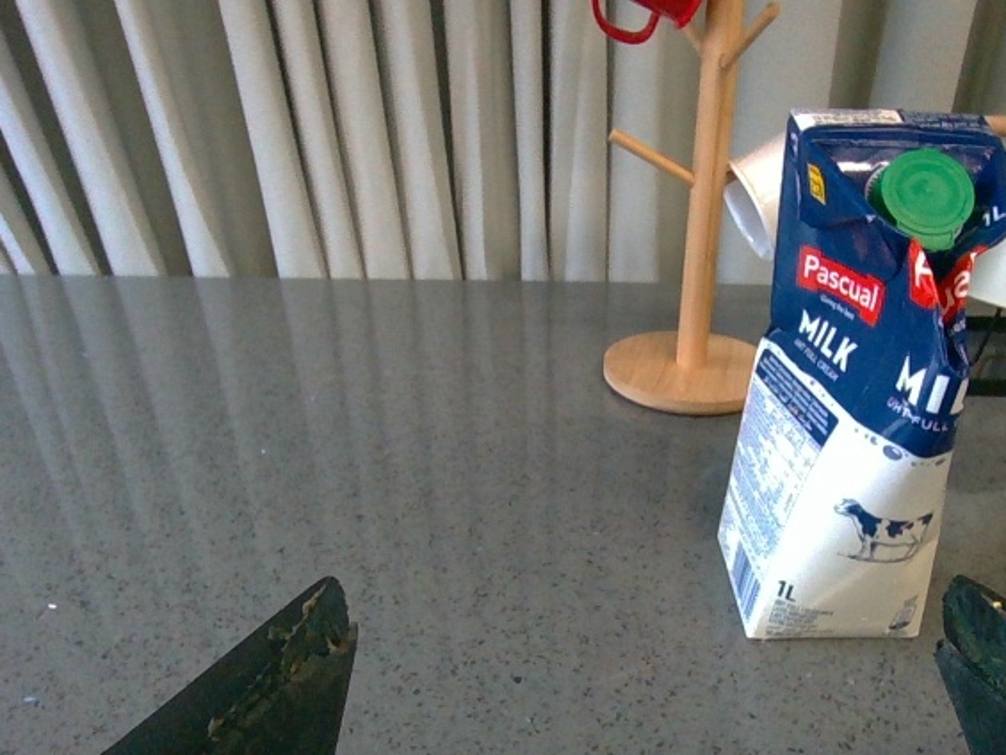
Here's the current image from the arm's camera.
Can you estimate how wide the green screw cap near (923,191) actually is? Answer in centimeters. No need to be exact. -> About 3 centimeters
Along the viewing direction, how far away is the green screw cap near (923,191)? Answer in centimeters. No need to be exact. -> About 22 centimeters
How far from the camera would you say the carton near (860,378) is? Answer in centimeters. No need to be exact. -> About 24 centimeters
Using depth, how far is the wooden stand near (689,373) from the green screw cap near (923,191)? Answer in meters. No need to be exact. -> About 0.29 meters
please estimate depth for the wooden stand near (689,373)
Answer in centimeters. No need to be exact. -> About 51 centimeters
